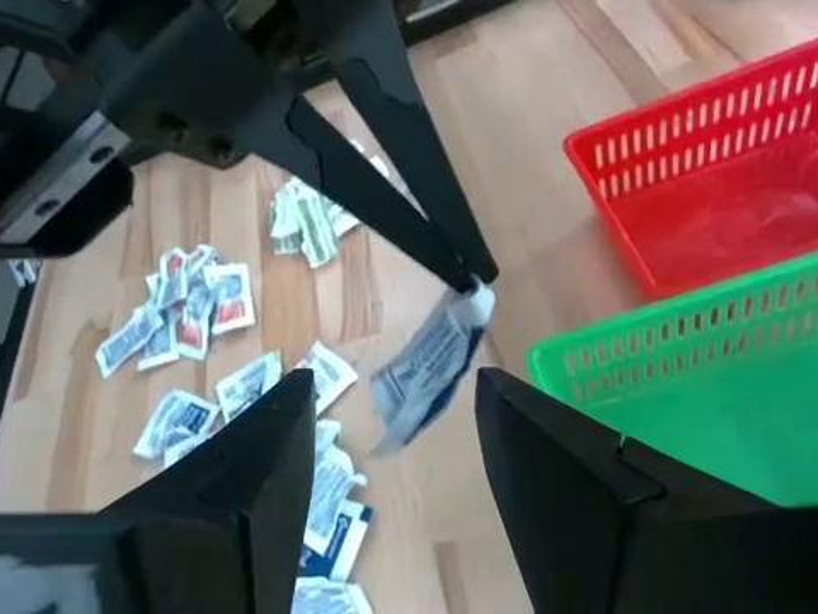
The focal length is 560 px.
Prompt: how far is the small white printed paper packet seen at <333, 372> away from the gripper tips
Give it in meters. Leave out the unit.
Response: 0.231

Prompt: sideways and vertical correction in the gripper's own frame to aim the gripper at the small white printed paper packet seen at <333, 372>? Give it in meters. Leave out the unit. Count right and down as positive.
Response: -0.023, 0.100

